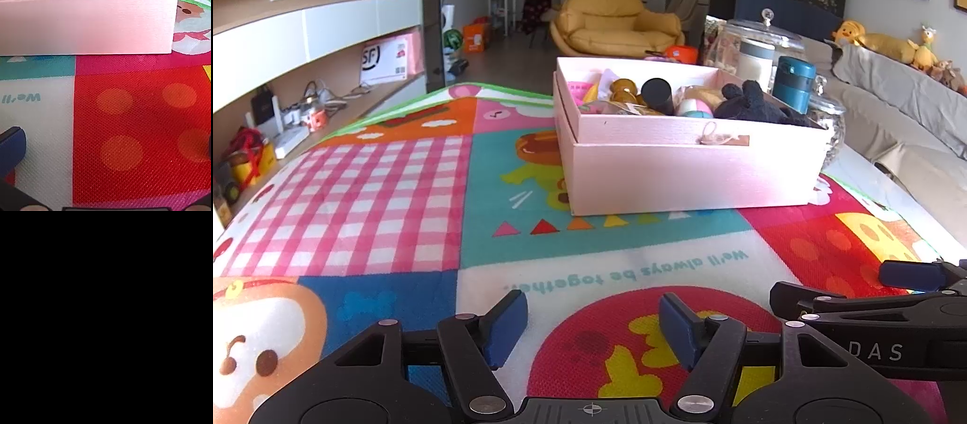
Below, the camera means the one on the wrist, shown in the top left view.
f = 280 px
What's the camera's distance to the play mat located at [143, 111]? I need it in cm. around 17.2 cm
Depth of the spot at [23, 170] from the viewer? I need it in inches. around 5.6 in
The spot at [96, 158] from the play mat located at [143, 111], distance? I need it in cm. around 4.4 cm
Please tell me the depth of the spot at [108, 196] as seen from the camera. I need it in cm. around 13.1 cm
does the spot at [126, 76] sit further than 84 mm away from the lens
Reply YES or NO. YES
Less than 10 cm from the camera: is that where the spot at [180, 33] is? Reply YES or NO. NO
